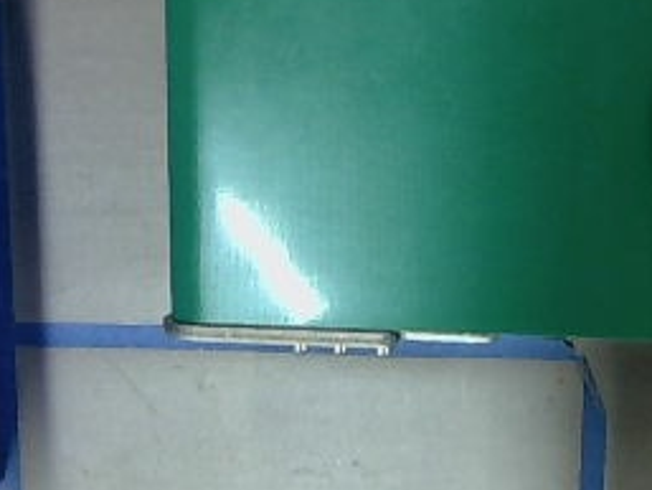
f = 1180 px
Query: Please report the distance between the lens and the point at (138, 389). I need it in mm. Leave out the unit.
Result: 494
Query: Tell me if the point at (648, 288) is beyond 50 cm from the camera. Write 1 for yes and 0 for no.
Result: 0
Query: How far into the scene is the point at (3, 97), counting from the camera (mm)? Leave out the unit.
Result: 485
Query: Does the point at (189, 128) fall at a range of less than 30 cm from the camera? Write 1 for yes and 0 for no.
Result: 0
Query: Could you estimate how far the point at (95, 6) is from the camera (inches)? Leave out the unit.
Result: 18.6
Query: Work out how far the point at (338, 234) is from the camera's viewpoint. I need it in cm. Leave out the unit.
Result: 39.7
